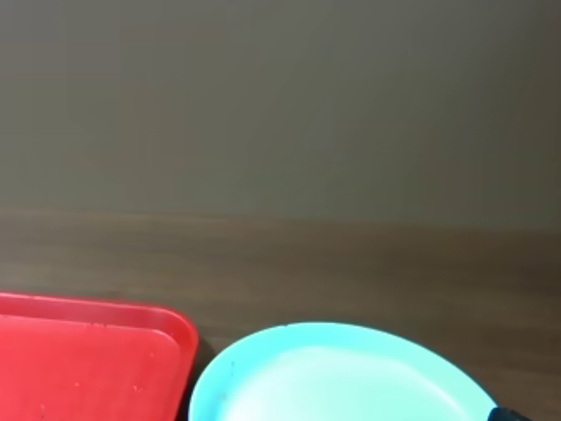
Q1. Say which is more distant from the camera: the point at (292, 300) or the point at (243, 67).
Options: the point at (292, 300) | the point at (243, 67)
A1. the point at (243, 67)

